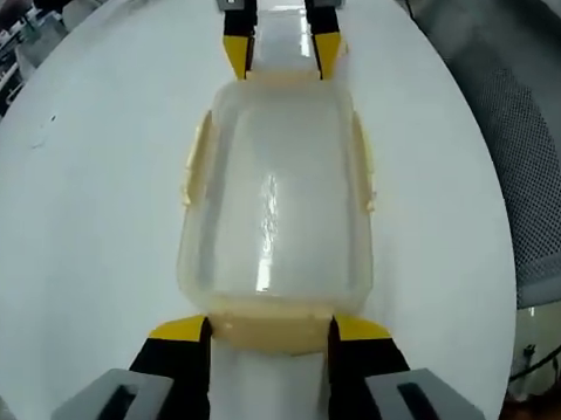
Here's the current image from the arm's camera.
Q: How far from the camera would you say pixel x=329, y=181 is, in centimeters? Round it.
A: 16 centimeters.
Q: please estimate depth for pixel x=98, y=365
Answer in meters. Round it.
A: Roughly 0.13 meters from the viewpoint.
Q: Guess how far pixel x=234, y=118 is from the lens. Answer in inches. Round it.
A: Pixel x=234, y=118 sits about 7 inches away.
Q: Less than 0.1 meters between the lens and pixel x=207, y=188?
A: no
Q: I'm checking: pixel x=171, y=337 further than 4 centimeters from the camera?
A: yes
